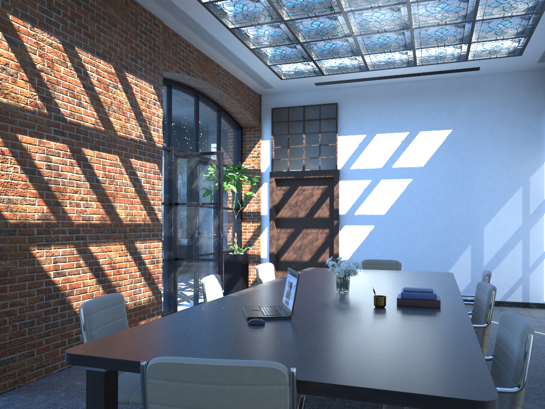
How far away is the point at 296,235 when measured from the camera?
934cm

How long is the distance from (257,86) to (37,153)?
17.9ft

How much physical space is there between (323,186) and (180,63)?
3.79 meters

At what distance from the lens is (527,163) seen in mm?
7965

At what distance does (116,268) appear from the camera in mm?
5205

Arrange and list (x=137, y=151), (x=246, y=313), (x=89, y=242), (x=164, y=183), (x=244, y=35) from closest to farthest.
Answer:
(x=246, y=313) → (x=89, y=242) → (x=137, y=151) → (x=244, y=35) → (x=164, y=183)

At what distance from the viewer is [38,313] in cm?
417

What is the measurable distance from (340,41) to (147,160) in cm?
327

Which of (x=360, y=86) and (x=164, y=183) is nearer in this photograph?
(x=164, y=183)

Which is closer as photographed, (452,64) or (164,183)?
(164,183)

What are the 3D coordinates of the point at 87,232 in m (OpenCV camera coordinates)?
(-1.87, 0.09, 4.76)

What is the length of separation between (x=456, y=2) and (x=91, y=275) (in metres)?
5.15

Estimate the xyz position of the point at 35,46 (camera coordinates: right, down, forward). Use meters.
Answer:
(-2.08, -1.56, 4.14)

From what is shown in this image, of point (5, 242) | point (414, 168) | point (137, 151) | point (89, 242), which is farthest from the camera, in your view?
point (414, 168)

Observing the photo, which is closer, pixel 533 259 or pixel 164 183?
pixel 164 183

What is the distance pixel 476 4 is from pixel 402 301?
4151 millimetres

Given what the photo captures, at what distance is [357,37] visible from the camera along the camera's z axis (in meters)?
6.60

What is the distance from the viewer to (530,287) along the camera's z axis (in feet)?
26.0

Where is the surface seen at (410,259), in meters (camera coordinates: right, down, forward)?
(2.50, 0.65, 8.58)

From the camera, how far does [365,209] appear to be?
29.0ft

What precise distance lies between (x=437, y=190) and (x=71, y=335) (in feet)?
21.2

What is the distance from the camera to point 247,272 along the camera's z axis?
822 cm

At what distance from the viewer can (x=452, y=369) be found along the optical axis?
1890 millimetres
